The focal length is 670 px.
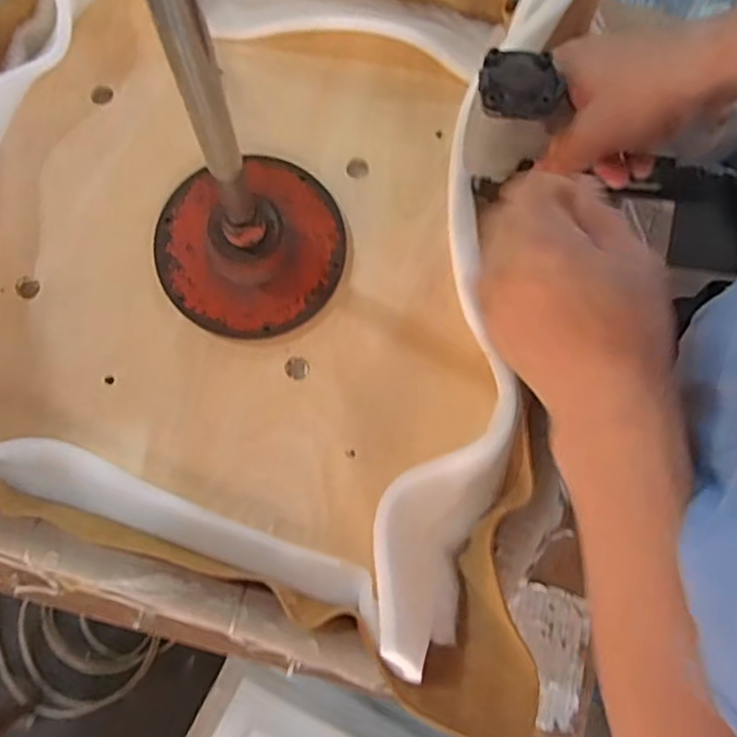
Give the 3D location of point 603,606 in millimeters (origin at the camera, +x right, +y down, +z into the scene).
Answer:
(112, 114, 344)

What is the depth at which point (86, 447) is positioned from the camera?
19.43 inches

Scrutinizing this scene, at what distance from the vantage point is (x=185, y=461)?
50.0cm

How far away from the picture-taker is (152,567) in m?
0.470

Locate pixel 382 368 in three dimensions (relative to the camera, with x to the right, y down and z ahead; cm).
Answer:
(0.9, -0.2, 51.2)

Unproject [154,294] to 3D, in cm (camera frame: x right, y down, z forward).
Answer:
(-16.7, -5.8, 50.5)

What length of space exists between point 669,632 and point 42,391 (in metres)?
0.434

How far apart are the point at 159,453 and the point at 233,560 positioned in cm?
9.6

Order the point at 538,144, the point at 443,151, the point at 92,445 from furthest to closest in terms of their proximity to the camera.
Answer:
1. the point at 443,151
2. the point at 92,445
3. the point at 538,144

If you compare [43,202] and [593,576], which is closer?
[593,576]

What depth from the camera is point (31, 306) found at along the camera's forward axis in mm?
499

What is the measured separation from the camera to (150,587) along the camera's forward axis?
18.39 inches

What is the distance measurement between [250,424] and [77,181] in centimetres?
23.4

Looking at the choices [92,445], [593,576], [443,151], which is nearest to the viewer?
[593,576]

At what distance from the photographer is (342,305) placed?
1.696ft

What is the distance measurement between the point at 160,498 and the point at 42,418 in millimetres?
110

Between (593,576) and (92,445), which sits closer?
(593,576)

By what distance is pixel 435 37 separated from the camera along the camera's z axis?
0.539 m

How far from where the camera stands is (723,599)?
25.7 centimetres

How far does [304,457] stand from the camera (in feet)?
1.667

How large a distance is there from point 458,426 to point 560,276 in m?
0.195

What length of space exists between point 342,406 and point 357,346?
0.047m

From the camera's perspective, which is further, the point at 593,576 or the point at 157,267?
the point at 157,267
